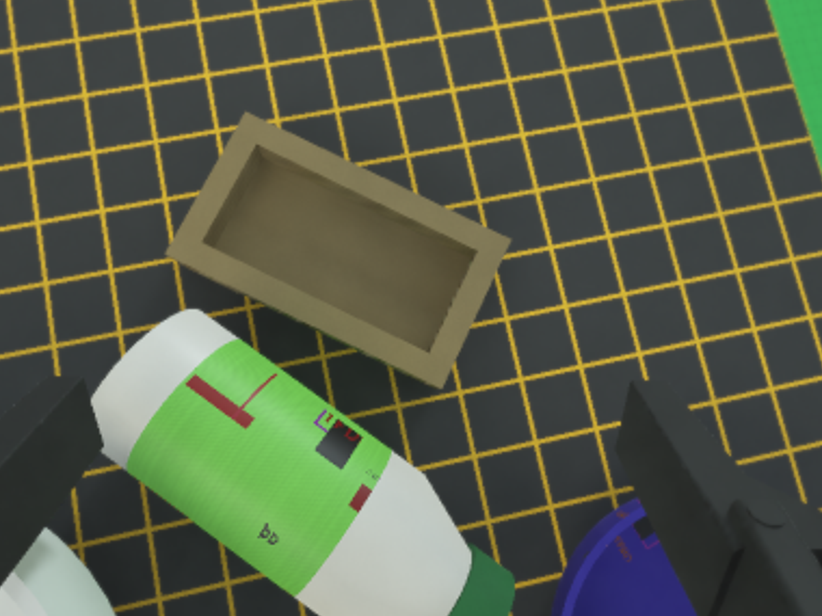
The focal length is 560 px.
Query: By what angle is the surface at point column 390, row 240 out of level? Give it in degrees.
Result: 0
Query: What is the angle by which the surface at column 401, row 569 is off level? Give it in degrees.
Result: 24
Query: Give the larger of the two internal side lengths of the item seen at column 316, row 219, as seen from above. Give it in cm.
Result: 8
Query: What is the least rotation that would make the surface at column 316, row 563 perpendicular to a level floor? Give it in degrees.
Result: 71
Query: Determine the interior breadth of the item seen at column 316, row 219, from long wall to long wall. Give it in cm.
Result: 3
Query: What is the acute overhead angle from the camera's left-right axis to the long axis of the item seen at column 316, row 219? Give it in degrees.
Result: 26
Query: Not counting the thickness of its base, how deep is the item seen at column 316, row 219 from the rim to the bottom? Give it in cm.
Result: 1
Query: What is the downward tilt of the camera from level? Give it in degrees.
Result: 81
